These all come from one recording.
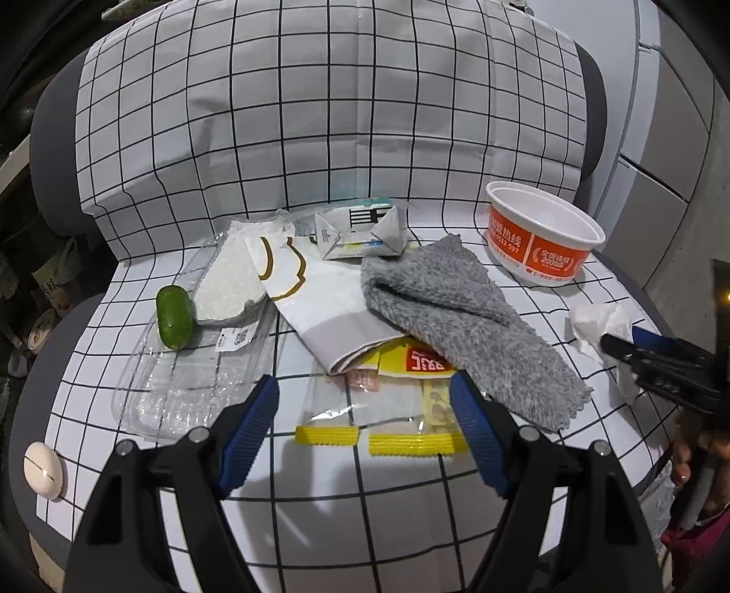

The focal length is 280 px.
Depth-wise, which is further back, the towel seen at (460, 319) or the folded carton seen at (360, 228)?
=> the folded carton
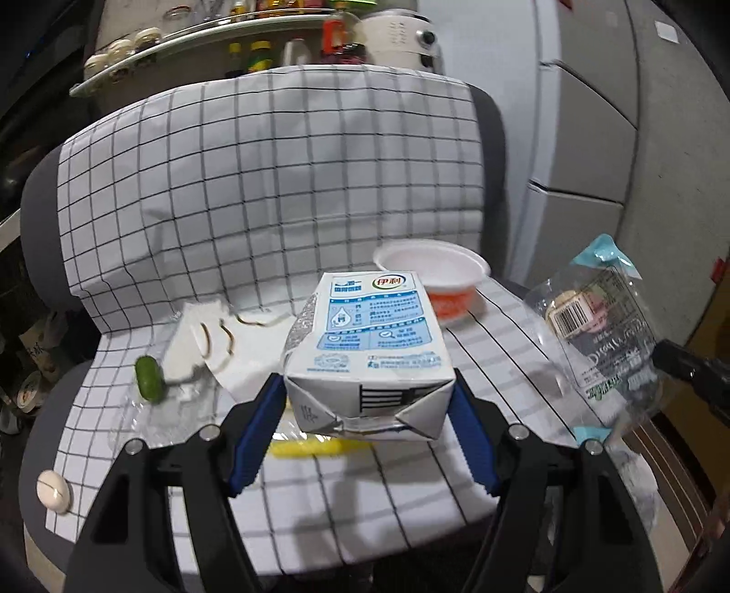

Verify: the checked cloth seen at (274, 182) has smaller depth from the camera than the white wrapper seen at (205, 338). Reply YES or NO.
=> NO
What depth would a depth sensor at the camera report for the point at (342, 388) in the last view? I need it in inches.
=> 4.0 in
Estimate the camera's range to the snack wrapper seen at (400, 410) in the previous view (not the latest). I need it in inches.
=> 6.1 in
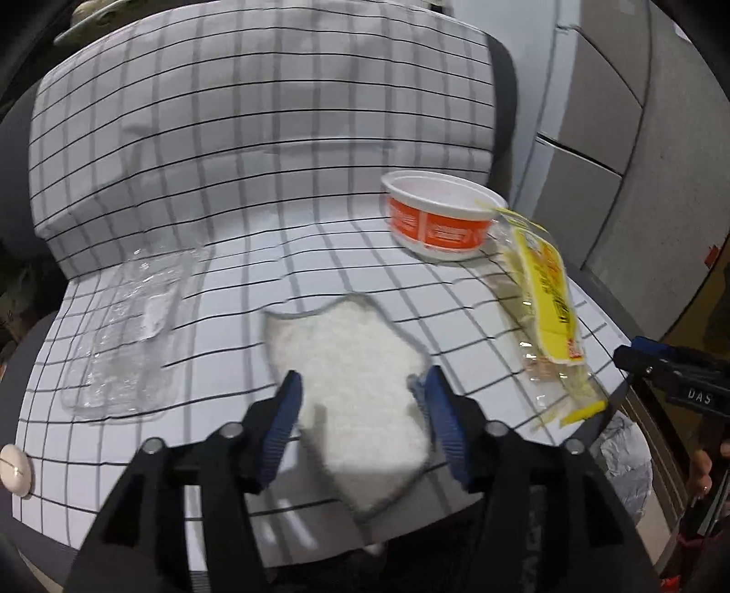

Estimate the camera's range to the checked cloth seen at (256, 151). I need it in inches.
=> 10.8 in
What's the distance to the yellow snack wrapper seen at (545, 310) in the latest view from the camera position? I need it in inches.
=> 6.9 in
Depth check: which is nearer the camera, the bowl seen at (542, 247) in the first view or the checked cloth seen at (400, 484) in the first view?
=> the checked cloth
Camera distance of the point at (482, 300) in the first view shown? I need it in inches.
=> 6.9 in
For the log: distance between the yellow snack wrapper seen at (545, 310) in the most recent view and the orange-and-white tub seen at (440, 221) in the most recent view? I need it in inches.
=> 5.2 in
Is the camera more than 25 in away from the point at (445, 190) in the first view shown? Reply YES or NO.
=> NO
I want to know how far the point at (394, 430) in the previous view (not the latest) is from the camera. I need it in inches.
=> 4.3 in
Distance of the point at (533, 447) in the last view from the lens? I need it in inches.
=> 2.7 in
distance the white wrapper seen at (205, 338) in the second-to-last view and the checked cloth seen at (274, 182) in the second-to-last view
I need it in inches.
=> 8.2 in
